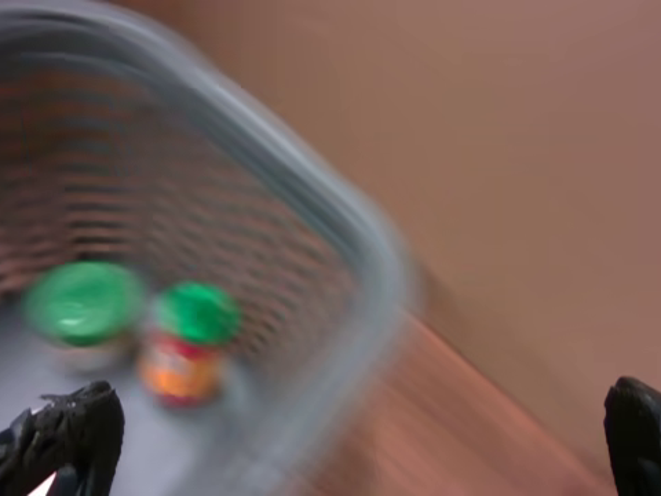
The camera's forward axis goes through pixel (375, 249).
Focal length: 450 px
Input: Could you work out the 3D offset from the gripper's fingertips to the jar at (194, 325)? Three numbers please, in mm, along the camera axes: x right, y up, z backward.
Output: (-119, -18, -204)
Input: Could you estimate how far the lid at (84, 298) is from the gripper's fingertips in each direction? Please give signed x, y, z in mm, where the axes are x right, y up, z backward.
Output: (-221, -4, -246)
